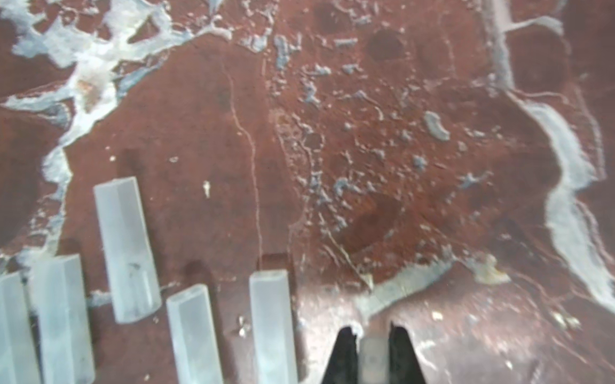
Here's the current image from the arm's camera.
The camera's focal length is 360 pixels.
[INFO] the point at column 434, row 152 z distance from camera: 4.2 inches
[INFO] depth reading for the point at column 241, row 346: 5.3 inches
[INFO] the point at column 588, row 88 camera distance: 3.6 inches
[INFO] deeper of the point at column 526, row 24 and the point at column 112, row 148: the point at column 112, row 148
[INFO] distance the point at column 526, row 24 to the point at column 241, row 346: 5.2 inches
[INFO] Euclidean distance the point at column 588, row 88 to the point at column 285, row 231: 4.0 inches
